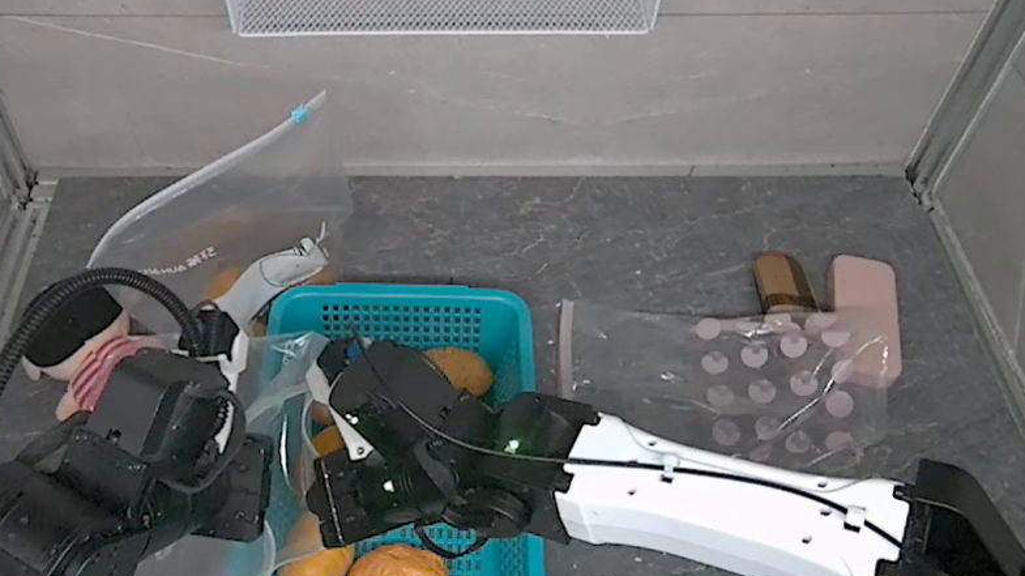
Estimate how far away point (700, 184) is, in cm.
122.1
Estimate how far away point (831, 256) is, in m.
1.14
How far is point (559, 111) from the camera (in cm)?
119.5
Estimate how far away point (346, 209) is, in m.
0.99
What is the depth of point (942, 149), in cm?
121.9
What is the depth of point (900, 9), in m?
1.08
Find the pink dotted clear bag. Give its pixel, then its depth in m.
(795, 388), 0.950 m
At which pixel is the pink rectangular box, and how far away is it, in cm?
(867, 303), 109.2 cm
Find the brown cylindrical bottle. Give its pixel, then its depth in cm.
(780, 284), 108.7 cm
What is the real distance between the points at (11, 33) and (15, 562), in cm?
82.5
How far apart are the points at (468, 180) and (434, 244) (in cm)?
10.8
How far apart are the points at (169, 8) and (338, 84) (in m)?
0.22
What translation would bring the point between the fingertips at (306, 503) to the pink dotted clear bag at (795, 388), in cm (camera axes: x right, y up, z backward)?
46.7, 7.0, -17.2
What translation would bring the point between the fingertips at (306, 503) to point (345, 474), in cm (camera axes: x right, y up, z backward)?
4.0, 4.3, 8.5
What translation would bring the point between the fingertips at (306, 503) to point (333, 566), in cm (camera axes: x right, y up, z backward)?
1.5, -7.6, -7.7
